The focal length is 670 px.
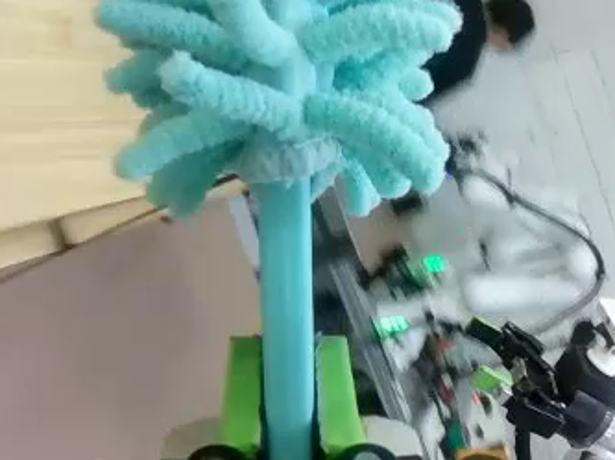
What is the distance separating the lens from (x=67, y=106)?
334mm

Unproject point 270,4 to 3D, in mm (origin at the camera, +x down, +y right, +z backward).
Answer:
(-38, -6, -108)

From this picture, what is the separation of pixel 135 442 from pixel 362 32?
0.759 metres

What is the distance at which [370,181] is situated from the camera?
13.2cm

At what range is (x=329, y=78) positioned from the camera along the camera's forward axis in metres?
0.116

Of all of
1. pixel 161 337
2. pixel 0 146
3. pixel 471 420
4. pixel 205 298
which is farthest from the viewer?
pixel 471 420

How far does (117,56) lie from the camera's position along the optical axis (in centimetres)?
38.9

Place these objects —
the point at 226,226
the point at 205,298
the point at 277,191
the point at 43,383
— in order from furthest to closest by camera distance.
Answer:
the point at 226,226
the point at 205,298
the point at 43,383
the point at 277,191

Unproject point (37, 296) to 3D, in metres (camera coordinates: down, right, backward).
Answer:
(0.076, -0.302, -0.709)

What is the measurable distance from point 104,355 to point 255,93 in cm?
73.2

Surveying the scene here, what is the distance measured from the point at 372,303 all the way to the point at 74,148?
1843 mm

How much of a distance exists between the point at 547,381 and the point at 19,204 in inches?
22.13

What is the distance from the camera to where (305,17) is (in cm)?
11.0

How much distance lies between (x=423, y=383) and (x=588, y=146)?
1.563m

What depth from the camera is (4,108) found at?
290 millimetres

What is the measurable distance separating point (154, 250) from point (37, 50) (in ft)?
2.068

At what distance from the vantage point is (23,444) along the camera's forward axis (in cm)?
62.2

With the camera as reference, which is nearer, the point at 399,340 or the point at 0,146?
the point at 0,146

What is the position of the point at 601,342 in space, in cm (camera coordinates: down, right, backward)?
(12.2, 31.4, -66.5)

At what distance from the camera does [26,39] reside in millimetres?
317

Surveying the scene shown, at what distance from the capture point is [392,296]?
219.1cm

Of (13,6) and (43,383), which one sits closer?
(13,6)
